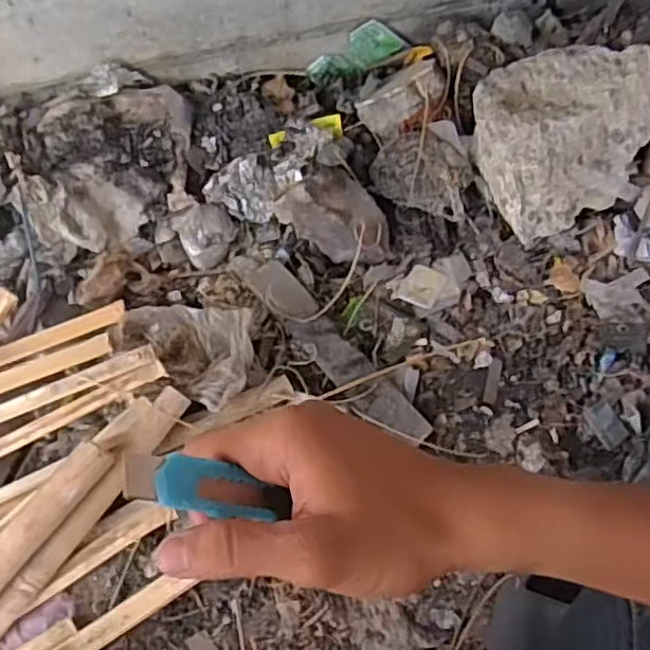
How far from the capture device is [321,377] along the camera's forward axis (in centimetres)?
84.7

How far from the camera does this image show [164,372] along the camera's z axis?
78.2 centimetres

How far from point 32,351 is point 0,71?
0.347 metres

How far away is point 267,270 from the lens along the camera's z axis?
88.4 cm

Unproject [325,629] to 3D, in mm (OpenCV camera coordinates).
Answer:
(1, 324, 730)

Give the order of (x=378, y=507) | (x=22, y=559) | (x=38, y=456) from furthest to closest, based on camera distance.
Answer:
(x=38, y=456)
(x=22, y=559)
(x=378, y=507)

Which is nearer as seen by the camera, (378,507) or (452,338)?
(378,507)

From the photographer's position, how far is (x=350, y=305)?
2.899 feet

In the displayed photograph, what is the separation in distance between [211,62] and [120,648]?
2.359 ft

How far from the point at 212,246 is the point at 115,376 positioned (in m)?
0.215

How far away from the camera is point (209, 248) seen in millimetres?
899

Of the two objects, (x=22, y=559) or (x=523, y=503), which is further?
(x=22, y=559)

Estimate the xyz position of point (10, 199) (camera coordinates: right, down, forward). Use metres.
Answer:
(-0.393, -0.155, 0.899)

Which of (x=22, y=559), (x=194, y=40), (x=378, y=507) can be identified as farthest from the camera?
(x=194, y=40)

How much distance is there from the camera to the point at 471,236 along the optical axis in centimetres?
89.1

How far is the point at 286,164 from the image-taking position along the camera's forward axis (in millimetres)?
928

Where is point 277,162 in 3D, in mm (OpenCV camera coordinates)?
(-60, -209, 926)

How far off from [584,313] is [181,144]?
550 millimetres

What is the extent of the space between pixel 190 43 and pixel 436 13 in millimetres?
321

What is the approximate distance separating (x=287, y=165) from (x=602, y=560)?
0.733 metres

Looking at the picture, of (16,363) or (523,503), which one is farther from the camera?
(16,363)

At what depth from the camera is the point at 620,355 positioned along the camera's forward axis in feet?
2.716

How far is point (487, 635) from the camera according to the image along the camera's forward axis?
2.330 ft
